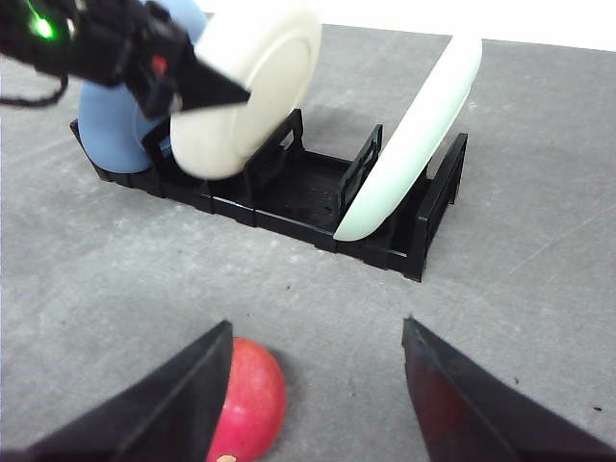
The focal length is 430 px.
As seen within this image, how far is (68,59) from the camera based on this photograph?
265 millimetres

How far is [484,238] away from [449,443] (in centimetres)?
34.1

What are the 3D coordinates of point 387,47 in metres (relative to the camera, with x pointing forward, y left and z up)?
(0.673, -0.109, 0.281)

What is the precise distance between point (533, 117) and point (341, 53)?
1.000ft

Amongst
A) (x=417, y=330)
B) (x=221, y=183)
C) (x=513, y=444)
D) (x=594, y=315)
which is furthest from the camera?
(x=221, y=183)

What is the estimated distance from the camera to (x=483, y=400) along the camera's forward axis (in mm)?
81

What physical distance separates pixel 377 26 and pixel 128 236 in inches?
20.89

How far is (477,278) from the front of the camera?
37.6 centimetres

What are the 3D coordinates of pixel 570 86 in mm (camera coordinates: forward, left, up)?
(554, -322, 182)

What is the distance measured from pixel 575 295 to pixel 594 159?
18.5 cm

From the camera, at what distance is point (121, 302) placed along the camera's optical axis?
0.400m

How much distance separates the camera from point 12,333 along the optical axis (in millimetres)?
389

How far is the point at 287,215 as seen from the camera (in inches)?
17.43

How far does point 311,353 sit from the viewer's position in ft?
1.135

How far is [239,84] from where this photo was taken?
1.048 ft

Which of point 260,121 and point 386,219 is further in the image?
point 260,121

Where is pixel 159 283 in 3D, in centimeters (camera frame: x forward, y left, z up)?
(41.0, 14.8, -5.0)

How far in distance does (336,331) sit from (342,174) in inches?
7.38

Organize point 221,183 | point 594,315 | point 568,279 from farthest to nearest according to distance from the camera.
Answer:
point 221,183 → point 568,279 → point 594,315

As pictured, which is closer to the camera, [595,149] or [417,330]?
[417,330]

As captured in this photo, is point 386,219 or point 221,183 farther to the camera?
point 221,183

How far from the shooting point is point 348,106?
0.576 m

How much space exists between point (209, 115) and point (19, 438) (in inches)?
11.08
